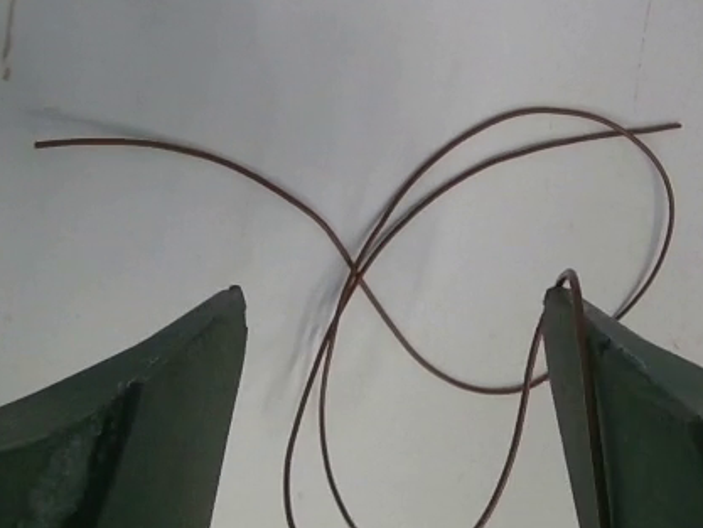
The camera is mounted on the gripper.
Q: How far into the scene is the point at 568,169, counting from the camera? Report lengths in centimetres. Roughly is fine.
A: It's roughly 24 cm from the lens.
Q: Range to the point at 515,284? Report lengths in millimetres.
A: The camera is 244 mm from the point at 515,284.
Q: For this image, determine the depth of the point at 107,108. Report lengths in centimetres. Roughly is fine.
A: Somewhere near 20 cm.
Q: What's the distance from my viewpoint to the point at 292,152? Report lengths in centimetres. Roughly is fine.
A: I'd say 21 cm.
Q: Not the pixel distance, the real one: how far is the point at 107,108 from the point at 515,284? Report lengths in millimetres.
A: Somewhere around 152 mm.
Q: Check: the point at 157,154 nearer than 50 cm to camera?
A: Yes.
